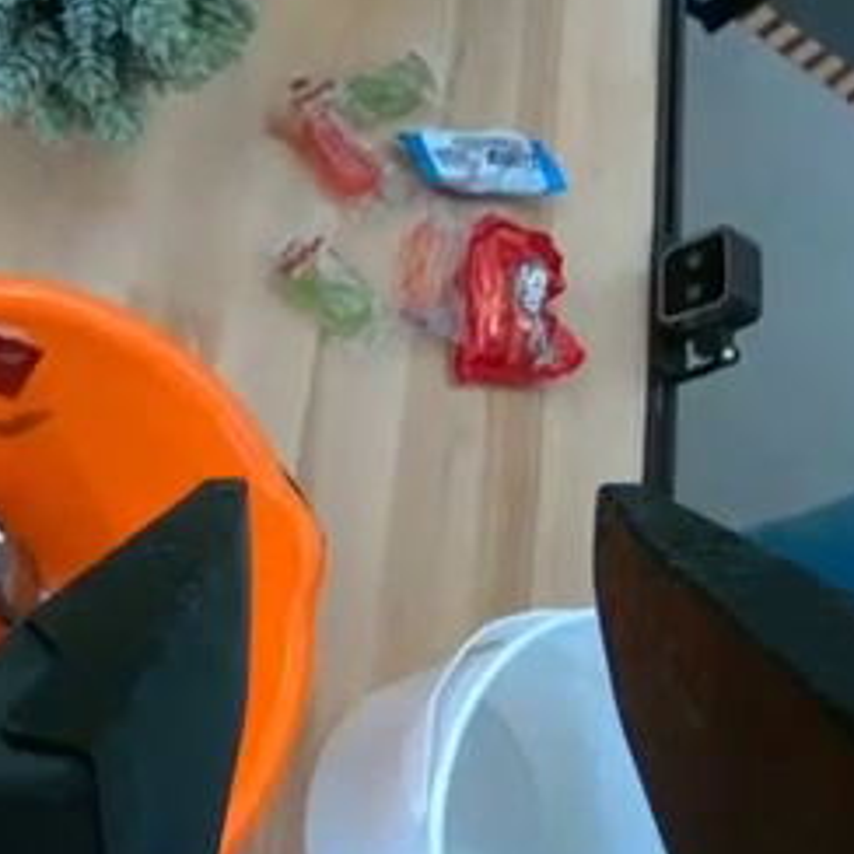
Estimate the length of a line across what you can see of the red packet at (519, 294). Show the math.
Physical size ≈ 7.6 cm
Edge pixels: (519, 225), (519, 383)
Apparent size = 383 - 225 = 158 px
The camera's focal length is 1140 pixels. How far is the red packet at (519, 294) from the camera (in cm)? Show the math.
Depth = focal length * physical size / apparent size = 1140 * 7.6 / 158 = 54.8 cm
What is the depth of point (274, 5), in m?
0.538
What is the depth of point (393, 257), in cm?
52.7
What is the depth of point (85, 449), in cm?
35.2
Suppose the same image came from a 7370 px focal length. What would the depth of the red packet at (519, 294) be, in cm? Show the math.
Depth = focal length * physical size / apparent size = 7370 * 7.6 / 158 = 354.5 cm
